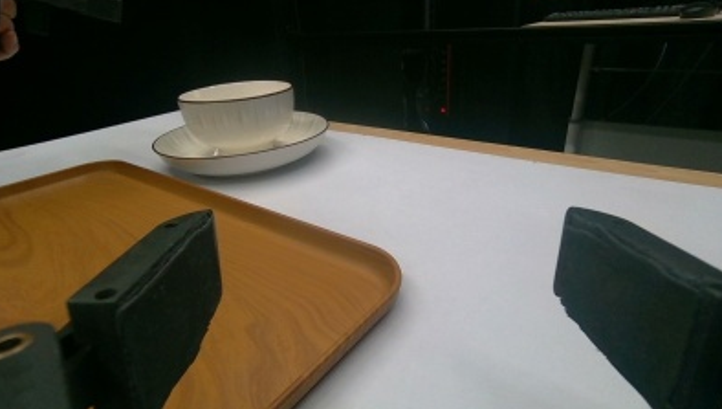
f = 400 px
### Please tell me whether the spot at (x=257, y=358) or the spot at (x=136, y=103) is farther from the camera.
the spot at (x=136, y=103)

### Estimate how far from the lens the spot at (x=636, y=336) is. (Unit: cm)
7.7 cm

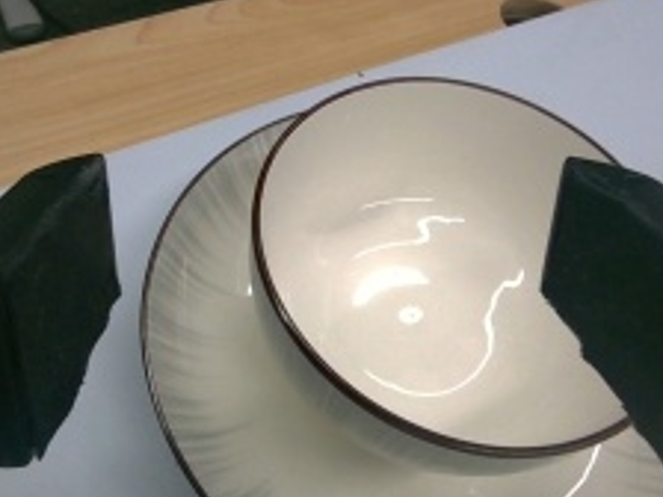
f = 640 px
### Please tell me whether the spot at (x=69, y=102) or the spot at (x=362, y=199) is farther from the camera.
the spot at (x=69, y=102)

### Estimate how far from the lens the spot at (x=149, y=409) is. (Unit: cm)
20.1 cm

